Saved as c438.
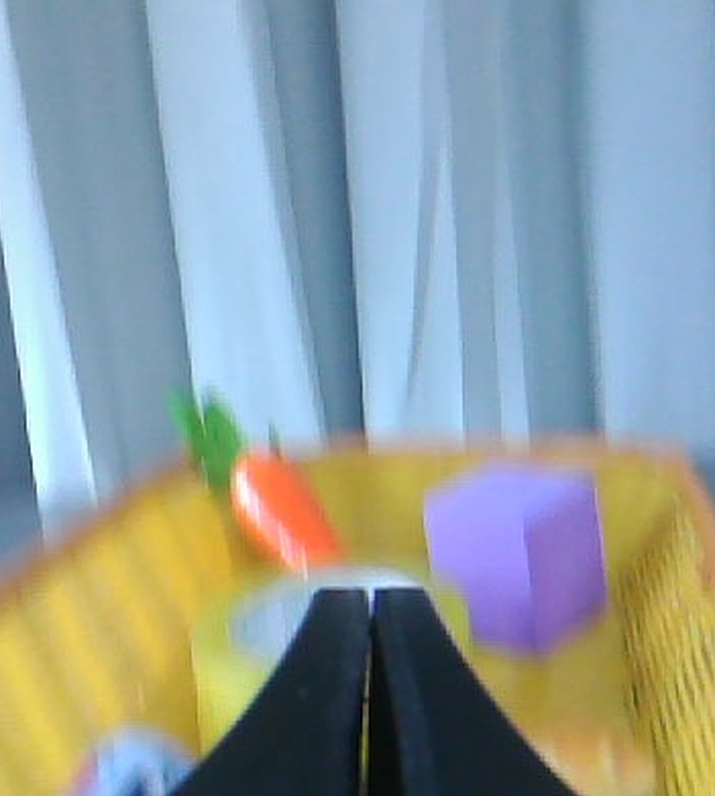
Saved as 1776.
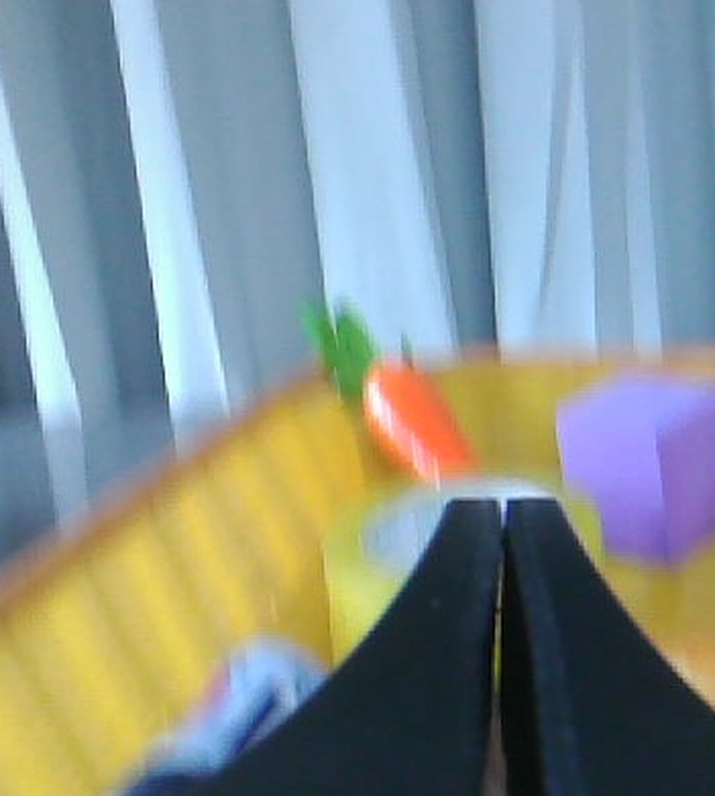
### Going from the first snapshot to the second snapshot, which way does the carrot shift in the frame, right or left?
right

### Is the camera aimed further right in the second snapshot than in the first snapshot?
no

